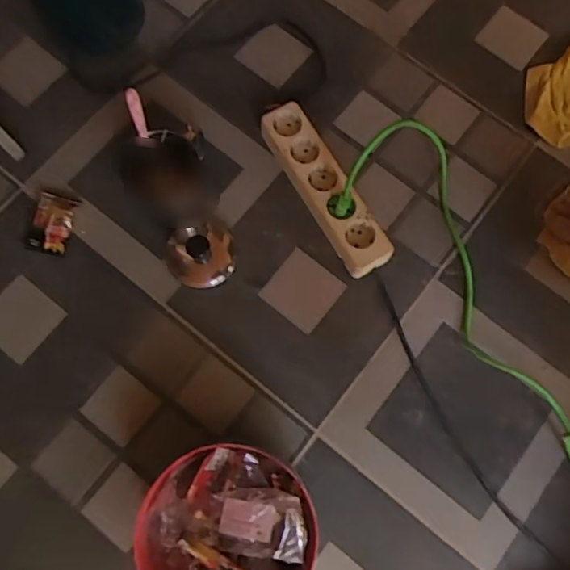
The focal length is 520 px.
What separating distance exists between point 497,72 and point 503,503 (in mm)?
583

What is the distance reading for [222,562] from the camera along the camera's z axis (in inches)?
20.24

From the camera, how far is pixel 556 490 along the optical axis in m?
0.61

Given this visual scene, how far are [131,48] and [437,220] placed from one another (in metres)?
0.48

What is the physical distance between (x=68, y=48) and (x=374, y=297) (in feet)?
1.75

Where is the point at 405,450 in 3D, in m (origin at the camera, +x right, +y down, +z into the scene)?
(0.144, 0.197, 0.622)

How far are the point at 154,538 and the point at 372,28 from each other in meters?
0.72

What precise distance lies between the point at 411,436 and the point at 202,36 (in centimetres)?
60.4

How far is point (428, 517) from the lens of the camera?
60.9 centimetres

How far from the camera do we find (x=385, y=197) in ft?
2.29

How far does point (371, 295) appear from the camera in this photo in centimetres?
66.6

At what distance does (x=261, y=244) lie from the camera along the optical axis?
0.67 m

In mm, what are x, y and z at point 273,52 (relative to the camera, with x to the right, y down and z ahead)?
(-16, -327, 734)

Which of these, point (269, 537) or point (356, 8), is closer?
point (269, 537)

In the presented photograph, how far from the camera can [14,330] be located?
0.62m

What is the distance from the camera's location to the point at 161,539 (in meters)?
0.53

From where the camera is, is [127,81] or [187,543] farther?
[127,81]

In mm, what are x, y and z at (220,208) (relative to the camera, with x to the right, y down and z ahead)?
(-85, -100, 683)

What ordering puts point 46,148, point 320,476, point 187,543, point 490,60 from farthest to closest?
point 490,60, point 46,148, point 320,476, point 187,543

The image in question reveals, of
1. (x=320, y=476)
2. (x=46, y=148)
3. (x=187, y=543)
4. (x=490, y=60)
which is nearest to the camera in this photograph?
(x=187, y=543)

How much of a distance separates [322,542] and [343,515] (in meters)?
0.04

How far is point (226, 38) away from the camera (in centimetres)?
73.6

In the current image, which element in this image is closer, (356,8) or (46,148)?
(46,148)
